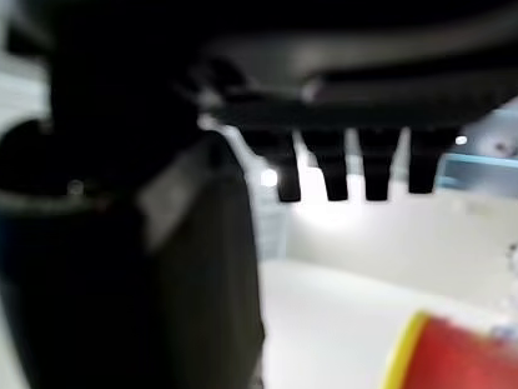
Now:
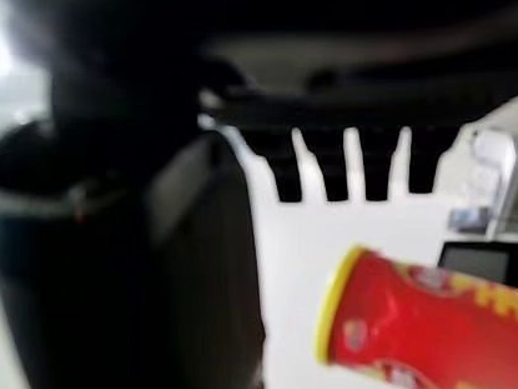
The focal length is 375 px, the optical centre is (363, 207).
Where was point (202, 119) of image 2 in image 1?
on the gripper
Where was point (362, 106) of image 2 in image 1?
on the gripper
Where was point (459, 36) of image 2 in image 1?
on the gripper
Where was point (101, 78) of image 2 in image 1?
on the gripper
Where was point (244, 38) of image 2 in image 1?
on the gripper
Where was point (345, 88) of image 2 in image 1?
on the gripper
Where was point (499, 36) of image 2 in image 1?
on the gripper
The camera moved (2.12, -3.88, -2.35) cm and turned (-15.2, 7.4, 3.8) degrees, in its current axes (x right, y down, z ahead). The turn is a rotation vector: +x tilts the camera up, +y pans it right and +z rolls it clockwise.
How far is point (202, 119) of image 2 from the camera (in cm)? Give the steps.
Match in image 1: it moves with the camera, so can't triangulate
Depth ≈ 7.8 cm
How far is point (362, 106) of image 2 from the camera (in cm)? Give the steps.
Match in image 1: it moves with the camera, so can't triangulate
Depth ≈ 7.8 cm
